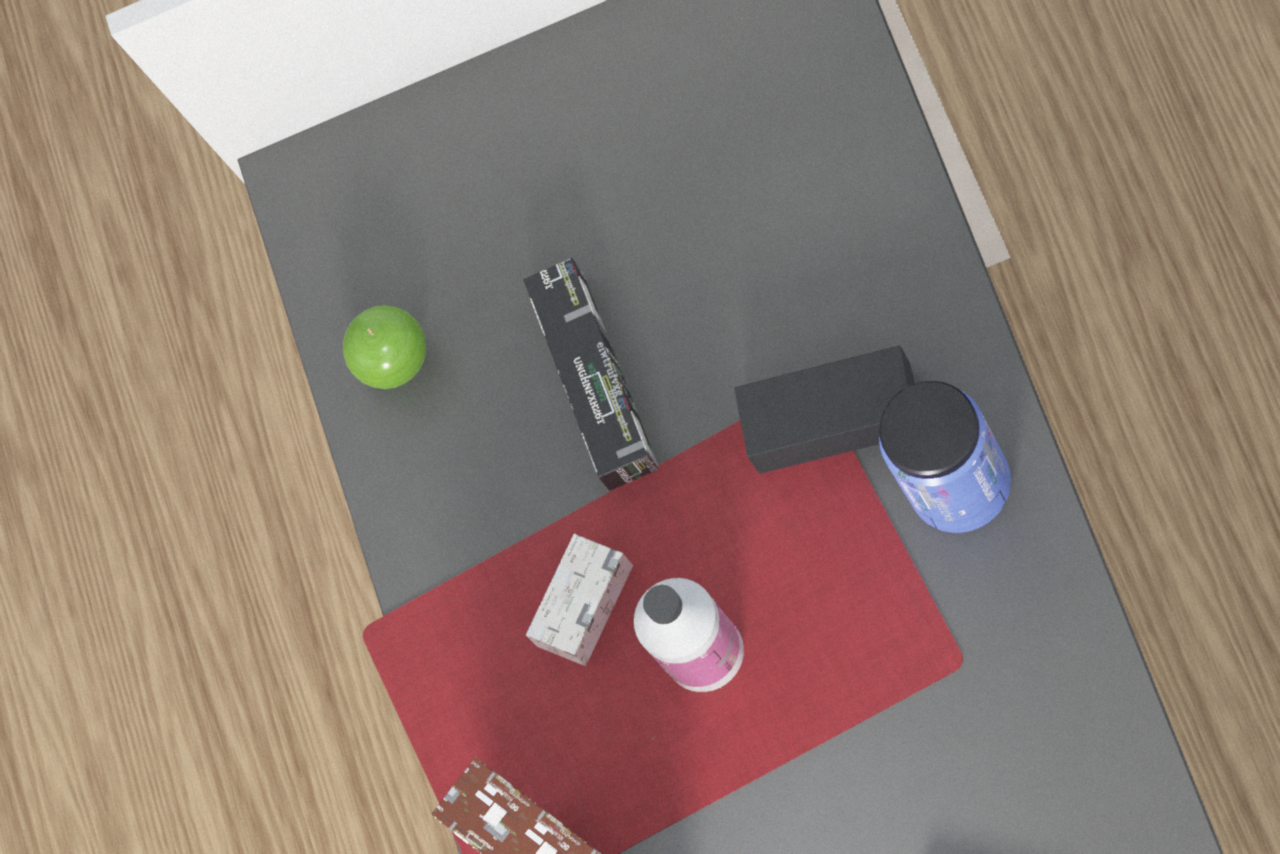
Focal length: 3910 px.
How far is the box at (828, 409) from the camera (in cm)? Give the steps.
True size ≈ 13.4 cm
Opposite edges: (743, 431), (897, 392)
Size in pixels = √((897 - 743)² + (431 - 392)²) = 159 px
Distance from the camera = focal length × true size / size in pixels = 3910 × 13.4 / 159 = 329.5 cm
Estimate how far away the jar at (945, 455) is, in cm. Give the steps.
True size ≈ 8.5 cm
Opposite edges: (898, 481), (990, 431)
Size in pixels = √((990 - 898)² + (481 - 431)²) = 105 px
Distance from the camera = focal length × true size / size in pixels = 3910 × 8.5 / 105 = 316.5 cm
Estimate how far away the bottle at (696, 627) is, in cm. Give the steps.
True size ≈ 6.7 cm
Opposite edges: (658, 661), (720, 608)
Size in pixels = √((720 - 658)² + (661 - 608)²) = 82 px
Distance from the camera = focal length × true size / size in pixels = 3910 × 6.7 / 82 = 319.5 cm
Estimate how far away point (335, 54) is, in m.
3.45
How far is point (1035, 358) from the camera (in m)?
4.25
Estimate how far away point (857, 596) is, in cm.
326.9
